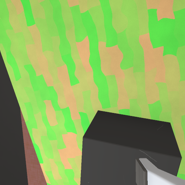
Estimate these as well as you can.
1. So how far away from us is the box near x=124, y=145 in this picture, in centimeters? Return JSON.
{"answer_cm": 19.1}
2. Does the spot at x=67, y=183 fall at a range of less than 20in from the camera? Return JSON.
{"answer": true}
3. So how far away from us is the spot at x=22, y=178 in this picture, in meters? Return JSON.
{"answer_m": 1.455}
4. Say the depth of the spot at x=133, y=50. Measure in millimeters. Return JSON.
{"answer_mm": 232}
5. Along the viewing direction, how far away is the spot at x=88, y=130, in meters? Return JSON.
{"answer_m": 0.214}
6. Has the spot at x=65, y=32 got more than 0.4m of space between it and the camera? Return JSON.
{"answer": false}
